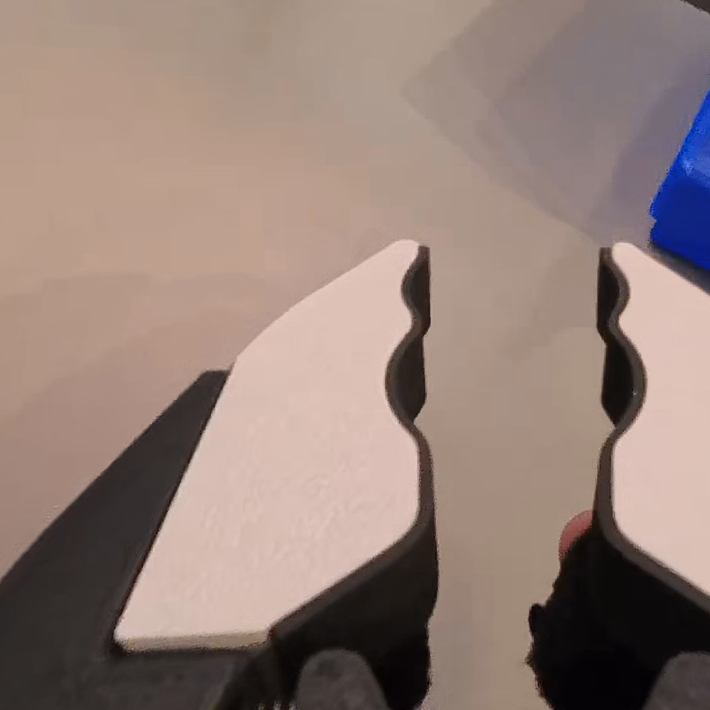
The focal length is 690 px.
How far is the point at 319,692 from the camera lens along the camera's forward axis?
6.2 centimetres

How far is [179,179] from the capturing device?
9.82 inches

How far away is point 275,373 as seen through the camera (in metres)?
0.098

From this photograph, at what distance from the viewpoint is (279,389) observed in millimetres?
96

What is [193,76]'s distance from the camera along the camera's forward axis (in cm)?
27.7

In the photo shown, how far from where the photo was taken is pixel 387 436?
0.086 meters

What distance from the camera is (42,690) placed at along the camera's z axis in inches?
2.70

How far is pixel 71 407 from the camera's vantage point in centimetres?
20.4
